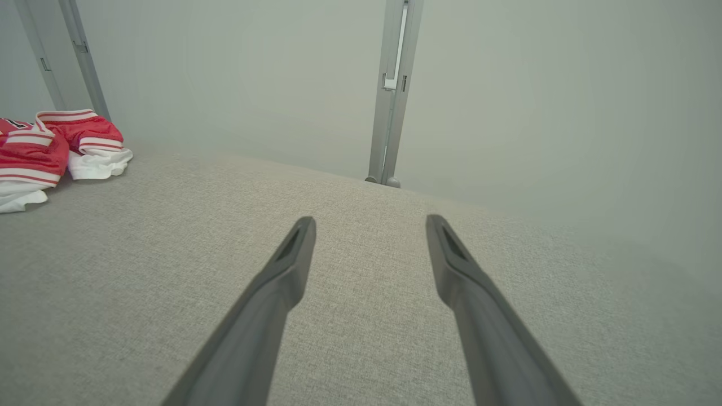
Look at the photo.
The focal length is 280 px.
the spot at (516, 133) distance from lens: 62.9 cm
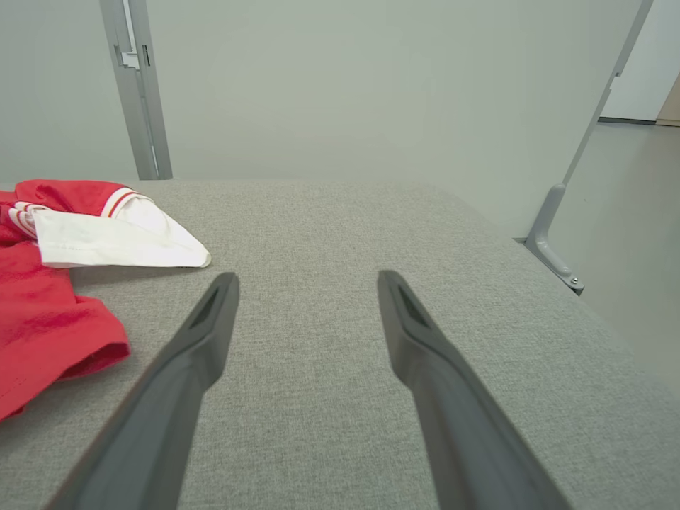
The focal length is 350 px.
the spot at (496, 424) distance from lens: 6.5 cm
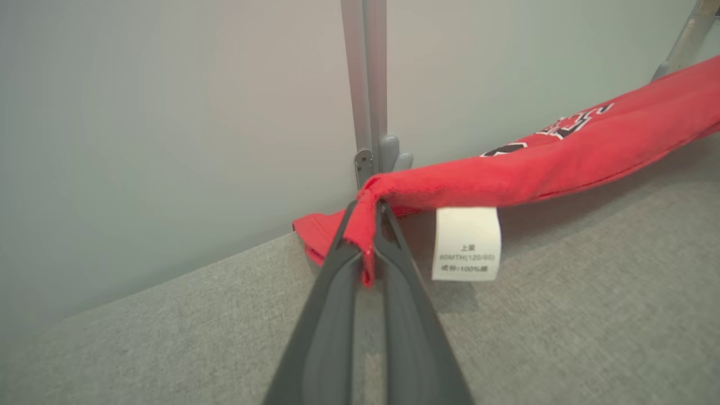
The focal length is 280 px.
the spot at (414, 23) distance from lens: 41.4 cm
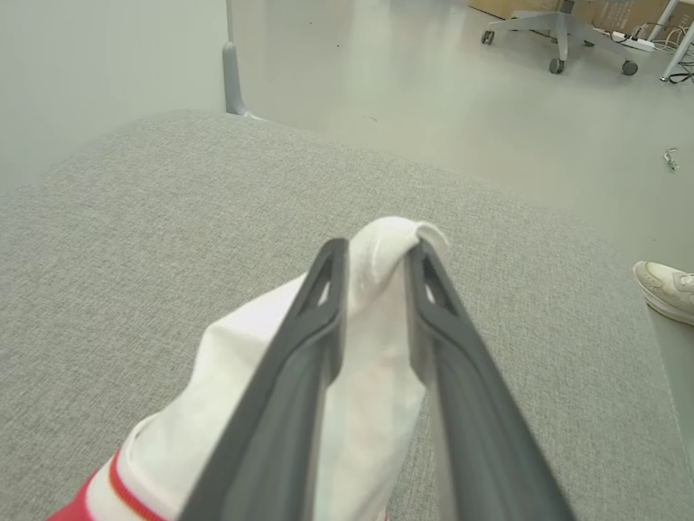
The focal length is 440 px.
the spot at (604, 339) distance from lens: 30.8 cm
